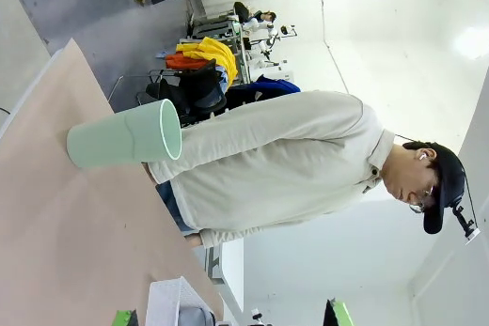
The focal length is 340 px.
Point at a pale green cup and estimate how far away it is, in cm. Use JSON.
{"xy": [142, 133], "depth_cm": 43.3}
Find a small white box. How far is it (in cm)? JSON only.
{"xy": [169, 294], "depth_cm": 69.9}
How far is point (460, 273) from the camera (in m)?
2.28
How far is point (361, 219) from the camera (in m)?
2.73
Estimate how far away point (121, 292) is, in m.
0.60
